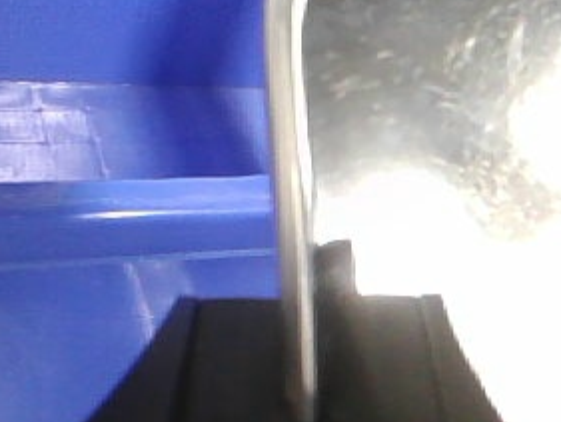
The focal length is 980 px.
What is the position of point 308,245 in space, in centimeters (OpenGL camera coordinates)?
(0.3, -0.4, -11.6)

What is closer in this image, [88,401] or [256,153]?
[88,401]

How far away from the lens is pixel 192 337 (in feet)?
0.357

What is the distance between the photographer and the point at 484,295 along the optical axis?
176 millimetres

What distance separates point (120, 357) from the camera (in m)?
0.409

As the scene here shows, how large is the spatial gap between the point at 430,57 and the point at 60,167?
374 millimetres

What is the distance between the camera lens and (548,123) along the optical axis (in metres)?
0.171

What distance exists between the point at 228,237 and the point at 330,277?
0.542 feet

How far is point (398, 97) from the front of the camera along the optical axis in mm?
161

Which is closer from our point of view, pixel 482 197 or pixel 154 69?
pixel 482 197

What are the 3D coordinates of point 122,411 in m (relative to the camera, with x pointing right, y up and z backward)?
(-0.015, -0.018, -0.095)

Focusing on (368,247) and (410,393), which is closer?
(410,393)

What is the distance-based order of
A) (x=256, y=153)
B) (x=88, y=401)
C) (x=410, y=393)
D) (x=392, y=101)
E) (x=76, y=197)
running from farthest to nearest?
(x=256, y=153)
(x=88, y=401)
(x=76, y=197)
(x=392, y=101)
(x=410, y=393)

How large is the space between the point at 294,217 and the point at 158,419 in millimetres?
33

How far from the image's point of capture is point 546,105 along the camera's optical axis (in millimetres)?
170

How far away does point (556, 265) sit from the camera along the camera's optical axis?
0.583ft

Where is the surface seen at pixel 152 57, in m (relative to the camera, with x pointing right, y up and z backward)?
(-0.075, 0.089, -0.570)

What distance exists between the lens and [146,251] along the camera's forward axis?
27.5cm

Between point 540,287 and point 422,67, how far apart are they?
0.154 ft

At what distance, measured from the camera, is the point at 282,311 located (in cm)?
11.0

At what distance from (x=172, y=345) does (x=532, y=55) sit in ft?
0.296

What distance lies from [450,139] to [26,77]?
434 mm

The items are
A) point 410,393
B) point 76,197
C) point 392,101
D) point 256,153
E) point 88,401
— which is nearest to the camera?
point 410,393
